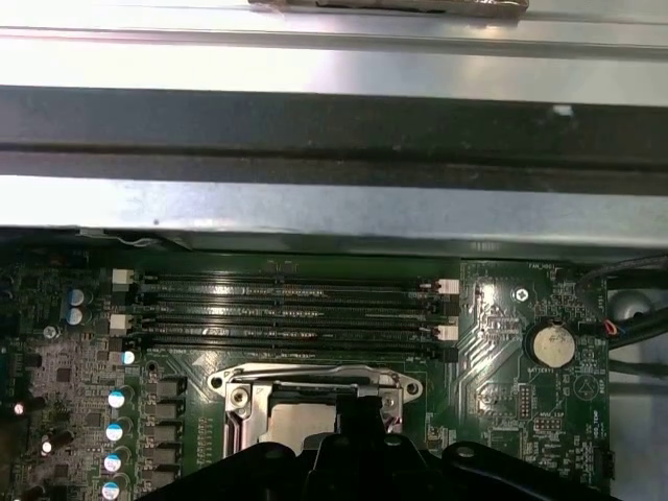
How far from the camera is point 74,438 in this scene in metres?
0.196

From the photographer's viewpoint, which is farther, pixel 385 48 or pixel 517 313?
pixel 385 48

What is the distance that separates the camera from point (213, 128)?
54 millimetres

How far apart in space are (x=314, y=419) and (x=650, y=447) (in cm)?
17.4

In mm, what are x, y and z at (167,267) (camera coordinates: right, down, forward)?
(-80, 6, 201)

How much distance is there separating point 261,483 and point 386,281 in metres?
0.118

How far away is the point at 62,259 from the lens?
0.202 m

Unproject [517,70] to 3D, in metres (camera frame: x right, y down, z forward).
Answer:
(0.107, -0.107, 0.237)

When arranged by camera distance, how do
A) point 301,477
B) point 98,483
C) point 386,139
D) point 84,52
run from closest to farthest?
1. point 386,139
2. point 301,477
3. point 98,483
4. point 84,52

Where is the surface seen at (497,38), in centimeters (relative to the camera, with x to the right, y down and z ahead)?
(9.6, -12.5, 23.7)

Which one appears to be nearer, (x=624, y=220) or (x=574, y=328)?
(x=624, y=220)

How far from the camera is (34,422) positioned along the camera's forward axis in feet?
0.645

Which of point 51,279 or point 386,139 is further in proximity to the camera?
point 51,279

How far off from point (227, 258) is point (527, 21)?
217 mm

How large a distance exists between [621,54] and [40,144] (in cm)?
29.5

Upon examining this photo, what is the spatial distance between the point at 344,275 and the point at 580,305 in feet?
0.383

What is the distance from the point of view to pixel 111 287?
20.2cm

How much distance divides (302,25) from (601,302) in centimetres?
21.8

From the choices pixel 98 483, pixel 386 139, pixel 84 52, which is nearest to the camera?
pixel 386 139

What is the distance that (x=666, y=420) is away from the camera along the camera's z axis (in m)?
0.211

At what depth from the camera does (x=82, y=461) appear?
7.70 inches

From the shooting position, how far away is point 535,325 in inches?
7.89

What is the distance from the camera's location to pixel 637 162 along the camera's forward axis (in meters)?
0.054
